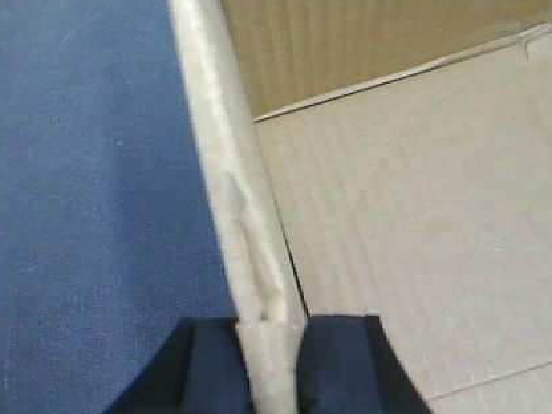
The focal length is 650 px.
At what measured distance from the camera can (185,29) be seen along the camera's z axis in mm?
104

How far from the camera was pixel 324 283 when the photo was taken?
11.07 inches

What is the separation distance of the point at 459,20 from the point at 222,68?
221 millimetres

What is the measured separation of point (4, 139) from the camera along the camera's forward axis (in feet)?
1.92

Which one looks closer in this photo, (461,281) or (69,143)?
(461,281)

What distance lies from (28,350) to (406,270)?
32.1 centimetres

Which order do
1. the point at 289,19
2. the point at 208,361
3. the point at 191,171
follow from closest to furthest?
the point at 208,361 < the point at 289,19 < the point at 191,171

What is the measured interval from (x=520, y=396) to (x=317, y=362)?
8.26 inches

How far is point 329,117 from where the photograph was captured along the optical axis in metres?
0.31

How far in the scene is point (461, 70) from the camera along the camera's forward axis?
12.70 inches

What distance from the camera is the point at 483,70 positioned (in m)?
0.32

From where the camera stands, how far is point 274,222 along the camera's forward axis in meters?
0.10

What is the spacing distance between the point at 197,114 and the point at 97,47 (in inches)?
23.07

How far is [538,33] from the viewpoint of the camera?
0.32m

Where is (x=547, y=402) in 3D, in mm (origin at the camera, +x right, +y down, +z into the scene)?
(108, 78, 269)

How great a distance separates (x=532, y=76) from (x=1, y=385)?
405 millimetres

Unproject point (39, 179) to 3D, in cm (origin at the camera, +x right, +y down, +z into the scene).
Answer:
(-20.5, -2.4, 56.2)

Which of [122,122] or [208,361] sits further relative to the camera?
[122,122]

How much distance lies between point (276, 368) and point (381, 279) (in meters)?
0.20

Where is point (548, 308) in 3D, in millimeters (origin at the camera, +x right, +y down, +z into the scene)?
(115, 43, 282)

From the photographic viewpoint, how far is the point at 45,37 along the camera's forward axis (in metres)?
0.65

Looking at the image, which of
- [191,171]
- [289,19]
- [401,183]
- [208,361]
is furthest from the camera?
[191,171]
